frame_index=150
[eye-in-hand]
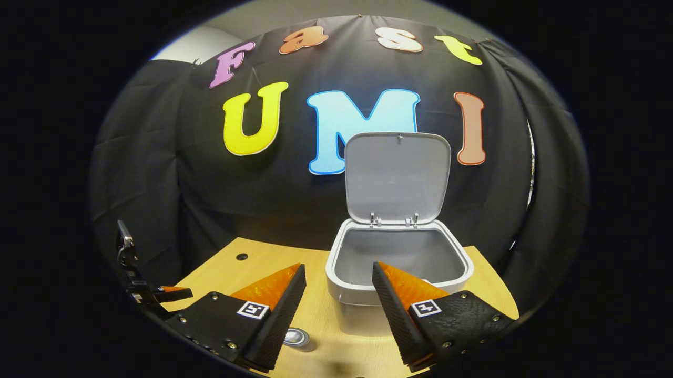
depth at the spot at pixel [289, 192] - 549 mm
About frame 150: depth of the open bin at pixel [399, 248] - 327 mm
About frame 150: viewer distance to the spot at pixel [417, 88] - 389 mm
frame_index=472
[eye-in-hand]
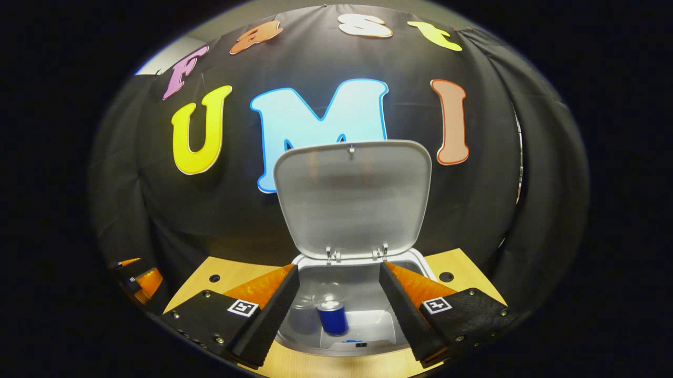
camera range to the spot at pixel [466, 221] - 483 mm
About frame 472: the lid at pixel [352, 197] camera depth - 198 mm
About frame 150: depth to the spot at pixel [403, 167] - 265 mm
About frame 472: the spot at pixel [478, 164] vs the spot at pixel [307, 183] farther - the spot at pixel [478, 164]
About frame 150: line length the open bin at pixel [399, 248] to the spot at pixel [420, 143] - 241 mm
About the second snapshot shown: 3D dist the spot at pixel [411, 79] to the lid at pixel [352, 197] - 415 mm
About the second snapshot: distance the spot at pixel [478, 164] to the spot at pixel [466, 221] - 240 mm
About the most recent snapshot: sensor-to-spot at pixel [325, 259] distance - 247 mm
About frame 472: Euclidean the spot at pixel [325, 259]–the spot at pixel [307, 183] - 144 mm
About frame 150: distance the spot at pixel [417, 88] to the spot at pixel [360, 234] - 514 mm
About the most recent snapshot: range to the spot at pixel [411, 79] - 319 mm
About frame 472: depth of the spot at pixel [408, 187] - 189 mm
